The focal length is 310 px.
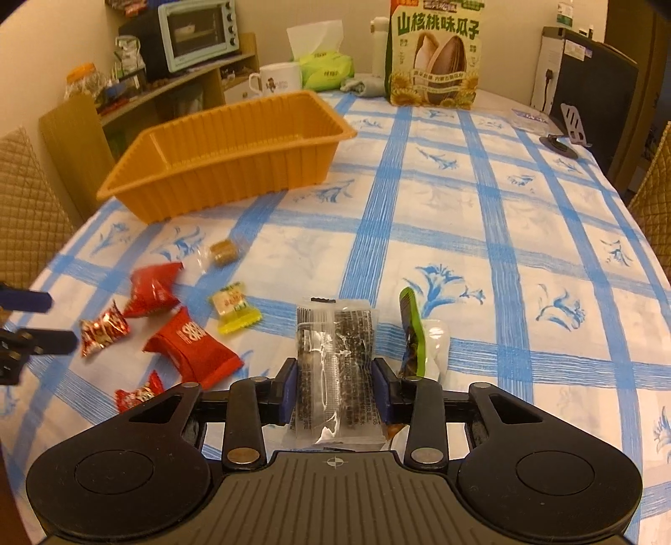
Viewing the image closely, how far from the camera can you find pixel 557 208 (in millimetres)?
310

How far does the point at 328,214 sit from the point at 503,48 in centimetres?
120.5

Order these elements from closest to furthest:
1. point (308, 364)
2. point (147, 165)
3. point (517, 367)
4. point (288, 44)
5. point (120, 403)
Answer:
1. point (308, 364)
2. point (120, 403)
3. point (517, 367)
4. point (147, 165)
5. point (288, 44)

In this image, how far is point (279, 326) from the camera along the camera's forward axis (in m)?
0.217

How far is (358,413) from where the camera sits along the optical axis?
12.9cm

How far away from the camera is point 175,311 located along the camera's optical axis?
0.226m

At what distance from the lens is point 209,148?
409 millimetres

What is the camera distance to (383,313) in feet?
0.725

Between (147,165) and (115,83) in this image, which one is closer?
(147,165)

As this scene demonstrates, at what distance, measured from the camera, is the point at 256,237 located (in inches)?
11.00

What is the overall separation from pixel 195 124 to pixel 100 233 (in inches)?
8.20

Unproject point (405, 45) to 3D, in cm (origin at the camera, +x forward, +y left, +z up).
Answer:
(42.9, -12.7, 44.2)

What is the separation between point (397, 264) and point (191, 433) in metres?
0.211

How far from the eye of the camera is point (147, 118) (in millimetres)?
1085

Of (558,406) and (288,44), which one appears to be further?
(288,44)

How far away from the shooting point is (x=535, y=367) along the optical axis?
185mm

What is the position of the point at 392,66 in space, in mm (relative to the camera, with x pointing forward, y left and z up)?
(465, -107, 413)

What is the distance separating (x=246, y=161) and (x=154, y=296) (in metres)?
0.155

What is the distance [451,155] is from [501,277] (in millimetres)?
231

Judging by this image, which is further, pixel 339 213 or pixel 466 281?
pixel 339 213

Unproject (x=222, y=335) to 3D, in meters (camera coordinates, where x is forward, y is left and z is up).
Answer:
(0.213, 0.080, -0.032)

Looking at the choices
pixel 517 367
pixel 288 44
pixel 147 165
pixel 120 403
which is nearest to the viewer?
pixel 120 403

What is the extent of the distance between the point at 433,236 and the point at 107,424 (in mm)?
274
